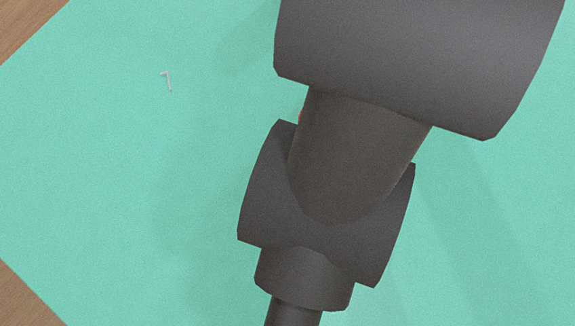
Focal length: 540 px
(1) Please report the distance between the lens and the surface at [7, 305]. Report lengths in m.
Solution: About 1.383 metres.
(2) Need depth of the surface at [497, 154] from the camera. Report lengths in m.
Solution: Its depth is about 0.810 metres.
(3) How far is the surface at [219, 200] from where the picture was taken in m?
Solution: Looks like 0.805 metres.
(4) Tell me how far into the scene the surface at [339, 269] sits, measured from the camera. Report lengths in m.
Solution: 0.374 metres or so.
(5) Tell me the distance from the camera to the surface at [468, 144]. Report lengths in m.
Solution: I'd estimate 0.815 metres.
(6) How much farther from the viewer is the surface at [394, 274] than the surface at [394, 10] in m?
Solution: By about 0.559 metres.
